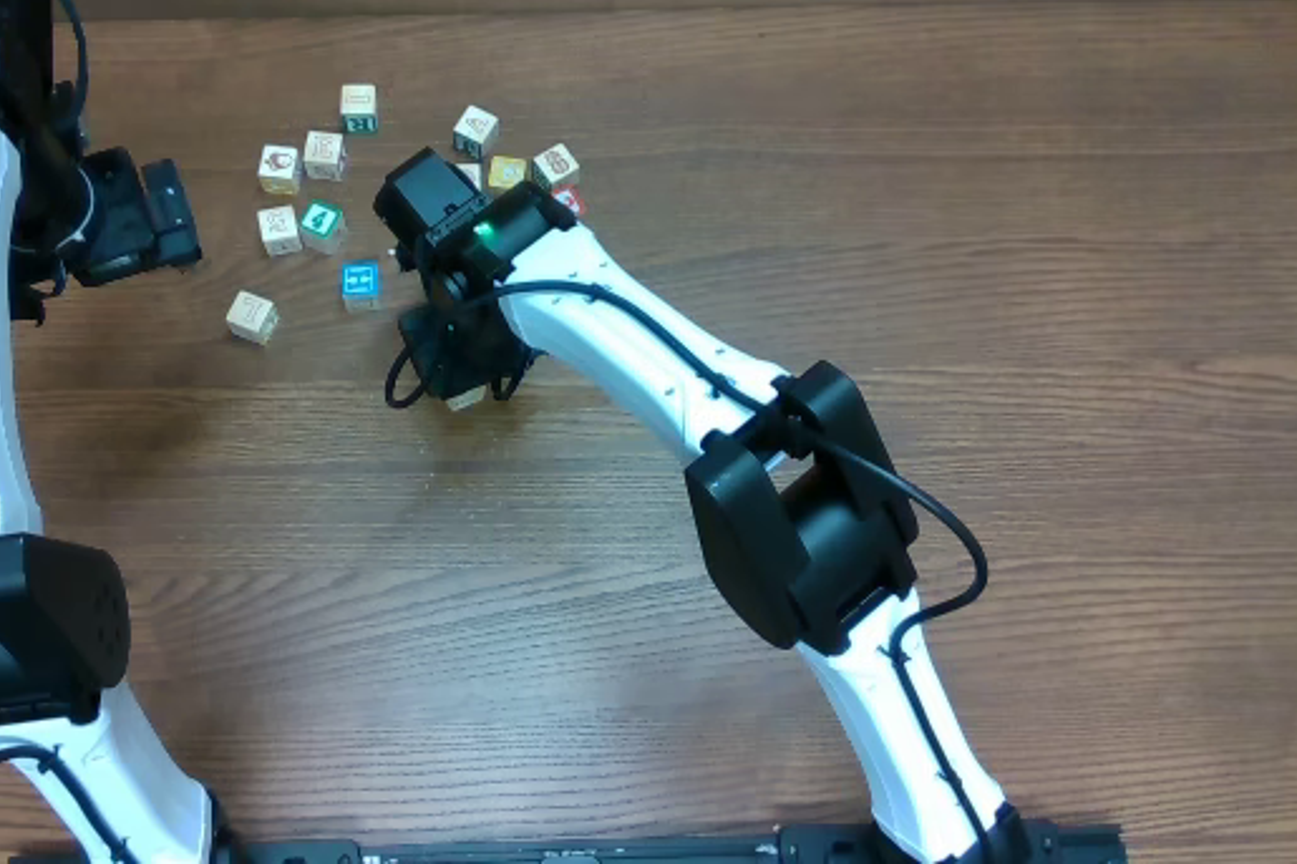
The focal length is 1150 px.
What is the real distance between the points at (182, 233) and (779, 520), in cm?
37.7
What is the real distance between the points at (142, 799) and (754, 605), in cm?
33.4
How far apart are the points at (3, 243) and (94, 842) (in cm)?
32.3
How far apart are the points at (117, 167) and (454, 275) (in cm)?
20.3
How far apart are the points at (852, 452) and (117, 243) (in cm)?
41.2
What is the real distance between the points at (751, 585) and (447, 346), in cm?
33.6
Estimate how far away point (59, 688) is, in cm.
49.8
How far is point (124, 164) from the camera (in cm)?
66.0
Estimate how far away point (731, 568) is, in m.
0.57
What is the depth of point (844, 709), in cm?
63.0
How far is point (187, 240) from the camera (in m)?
0.67
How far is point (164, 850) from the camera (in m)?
0.64
